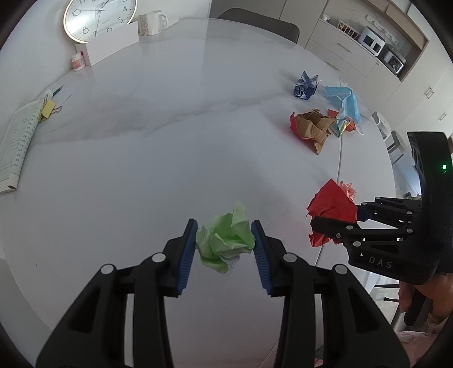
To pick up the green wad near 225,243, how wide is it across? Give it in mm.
Something like 39mm.
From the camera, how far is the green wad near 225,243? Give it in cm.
About 10.3cm from the camera.
